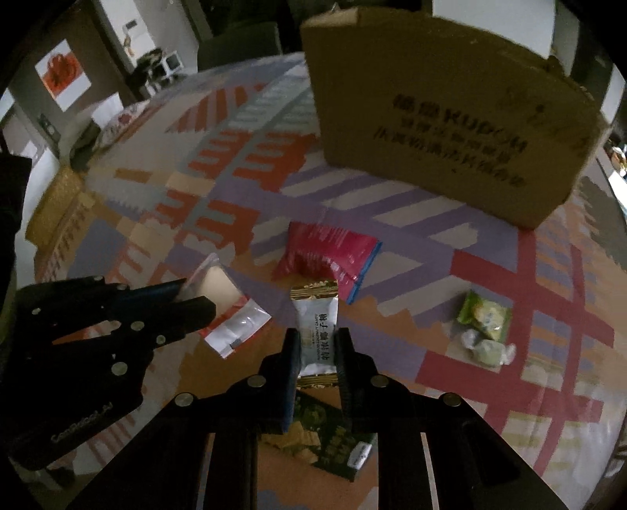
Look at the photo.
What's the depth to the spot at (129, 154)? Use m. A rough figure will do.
0.38
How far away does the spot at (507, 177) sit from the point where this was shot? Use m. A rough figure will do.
0.14
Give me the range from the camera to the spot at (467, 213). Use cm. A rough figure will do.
19
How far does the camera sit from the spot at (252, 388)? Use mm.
76
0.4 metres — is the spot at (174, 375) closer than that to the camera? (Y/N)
Y.
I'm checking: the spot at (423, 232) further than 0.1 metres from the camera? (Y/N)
Y.
